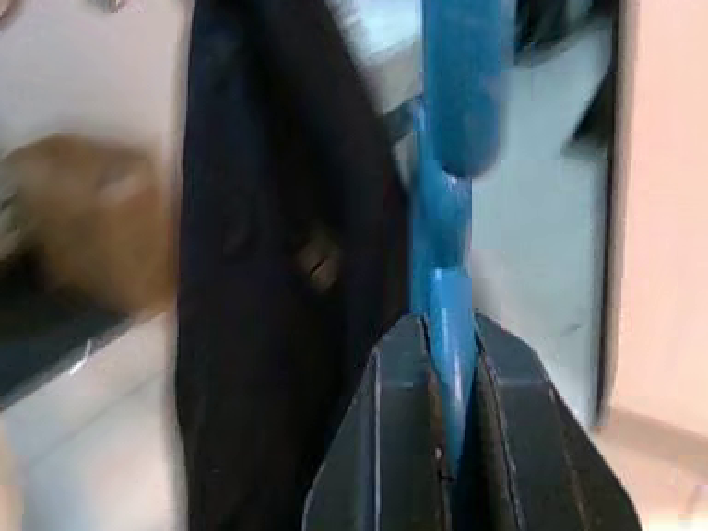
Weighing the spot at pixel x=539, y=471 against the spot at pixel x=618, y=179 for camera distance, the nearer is the spot at pixel x=539, y=471.
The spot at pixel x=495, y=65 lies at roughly 8.4 cm from the camera.
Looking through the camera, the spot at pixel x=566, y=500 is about 6.9 cm away.
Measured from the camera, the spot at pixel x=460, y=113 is 8.6 cm away.
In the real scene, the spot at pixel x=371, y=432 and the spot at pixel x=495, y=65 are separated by 4.3 cm, point to point.
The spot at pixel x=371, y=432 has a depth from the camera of 7.6 cm.
